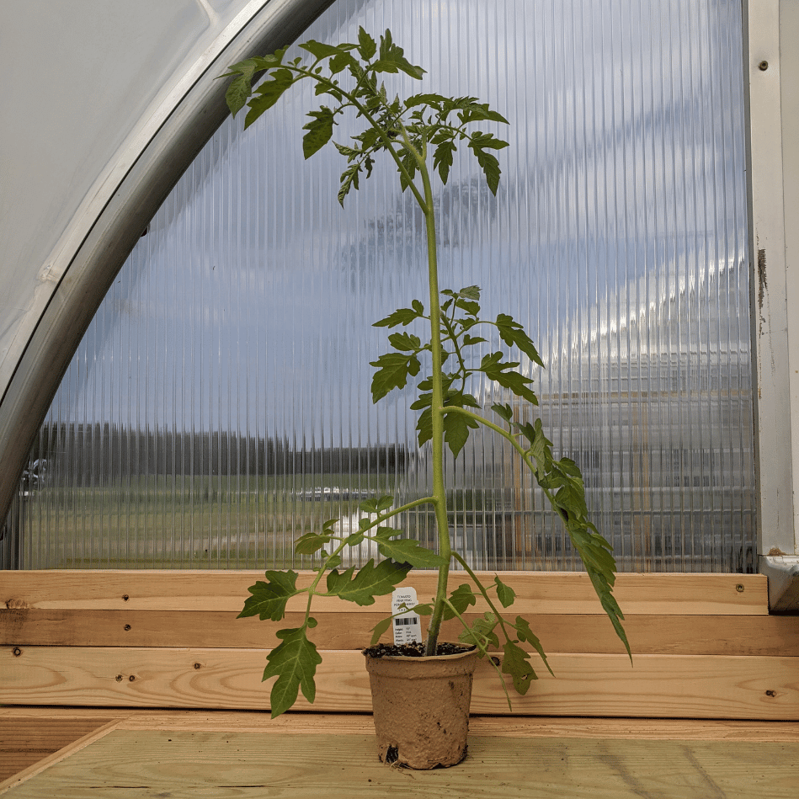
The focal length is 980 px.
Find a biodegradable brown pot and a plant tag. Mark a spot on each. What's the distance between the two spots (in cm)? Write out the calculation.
Biodegradable brown pot: pixel (422, 707), depth ≈ 85.1 cm
Plant tag: pixel (406, 620), depth ≈ 93.5 cm
Offset in the image plane ≈ 5.9 cm
Depth offset = 93.5 - 85.1 = 8.4 cm
Straight-line distance = √(offset in the image plane² + depth offset²) = √(5.9² + 8.4²) = 10.3 cm
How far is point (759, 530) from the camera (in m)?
1.031
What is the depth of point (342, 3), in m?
1.139
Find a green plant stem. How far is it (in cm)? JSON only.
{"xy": [438, 415], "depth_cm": 88.9}
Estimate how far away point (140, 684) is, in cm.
105.7
